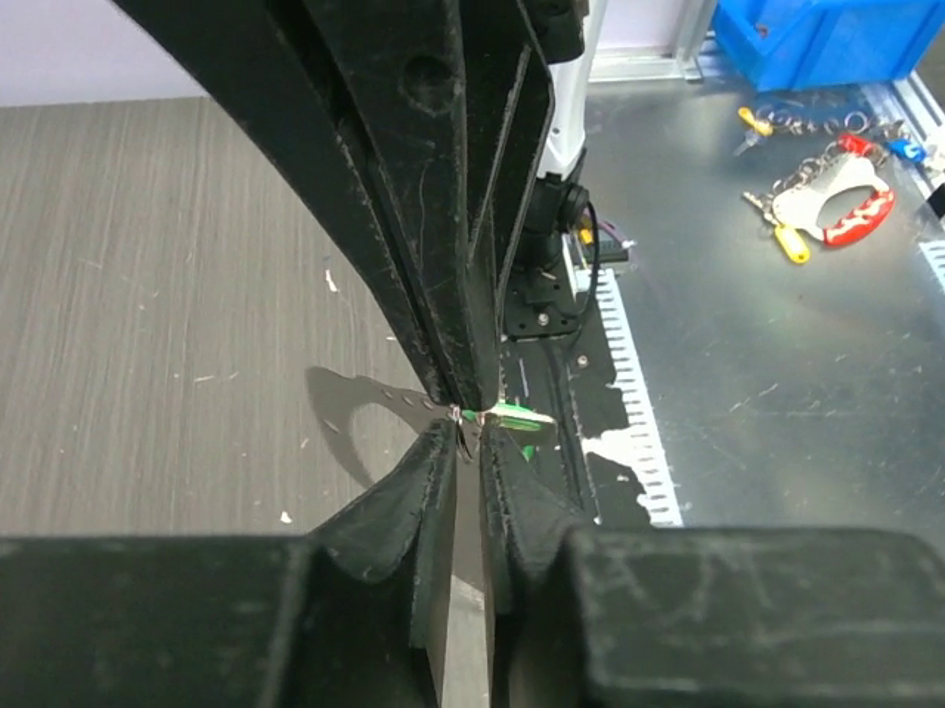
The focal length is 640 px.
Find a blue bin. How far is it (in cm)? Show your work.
Position in the image: (824, 36)
Endpoints: (718, 45), (930, 45)
Span in the image = 930 - 718 = 212 px
Physical span ~ 24.3 cm
Distance = focal length * physical span / span in the image = 640 * 24.3 / 212 = 73.4 cm
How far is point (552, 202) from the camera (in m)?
0.523
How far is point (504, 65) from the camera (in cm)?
13.0
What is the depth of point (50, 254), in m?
0.635
